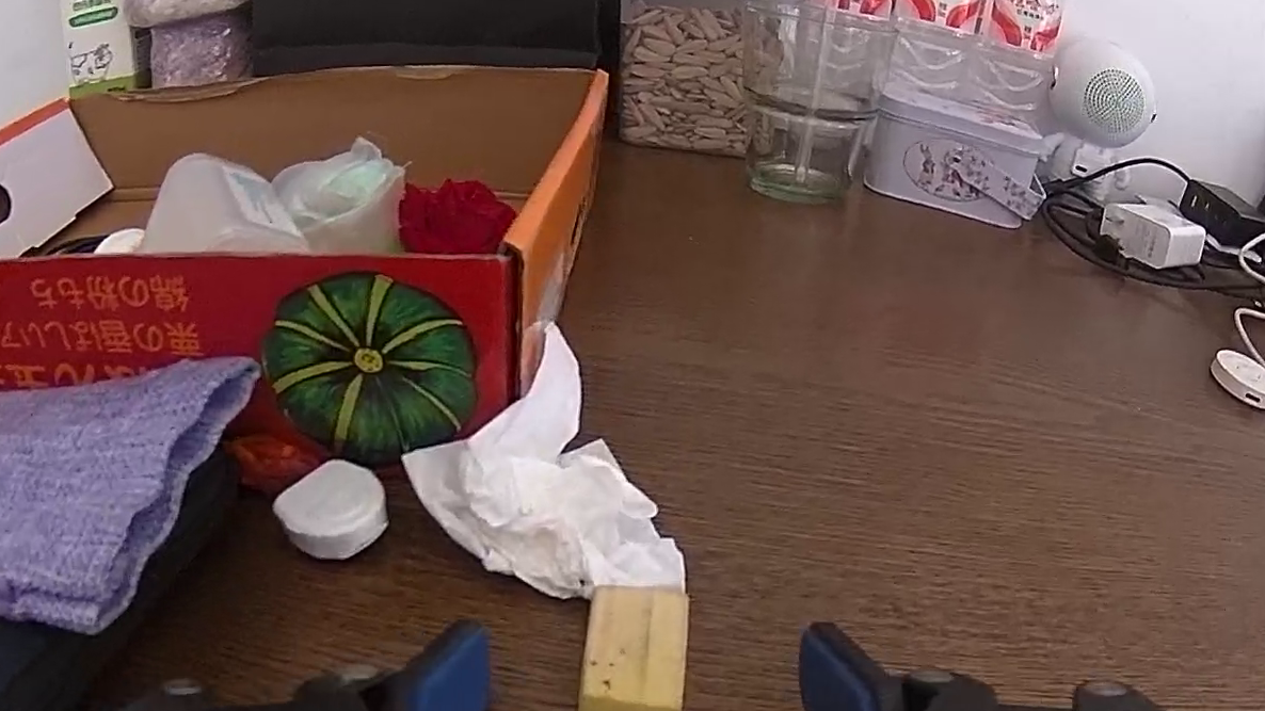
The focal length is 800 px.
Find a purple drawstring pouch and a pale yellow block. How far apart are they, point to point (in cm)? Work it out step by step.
Purple drawstring pouch: at (14, 505), depth ≈ 13.2 cm
Pale yellow block: at (636, 630), depth ≈ 16.6 cm
Difference across the image ≈ 13.8 cm
Depth difference = 16.6 − 13.2 = 3.4 cm
Distance = √(difference across the image² + depth difference²) = √(13.8² + 3.4²) = 14.2 cm
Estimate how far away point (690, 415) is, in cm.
25.3
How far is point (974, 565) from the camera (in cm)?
20.7
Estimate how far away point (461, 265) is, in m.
0.172
